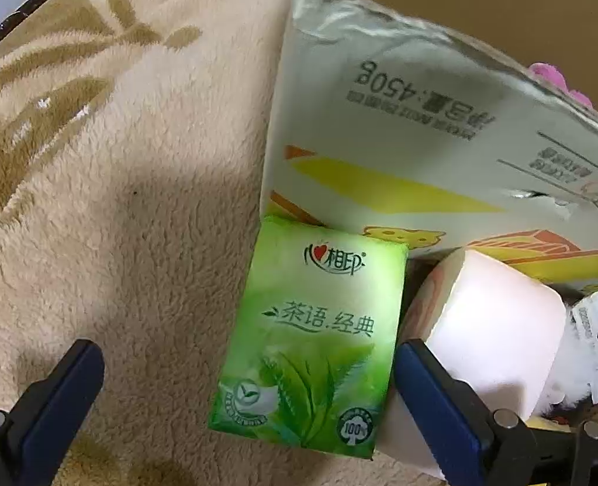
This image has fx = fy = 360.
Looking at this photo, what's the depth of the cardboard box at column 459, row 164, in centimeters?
Roughly 7.2 centimeters from the viewpoint.
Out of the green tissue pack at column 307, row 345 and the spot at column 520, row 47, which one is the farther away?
The spot at column 520, row 47, I'd say.
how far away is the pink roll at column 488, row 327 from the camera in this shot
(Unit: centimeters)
Approximately 10.4 centimeters.
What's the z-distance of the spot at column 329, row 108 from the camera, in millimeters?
The camera is 64 millimeters from the spot at column 329, row 108.
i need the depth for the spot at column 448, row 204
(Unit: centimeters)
Depth: 9.2 centimeters.
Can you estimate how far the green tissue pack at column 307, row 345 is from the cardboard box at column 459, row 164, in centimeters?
Roughly 6.8 centimeters.
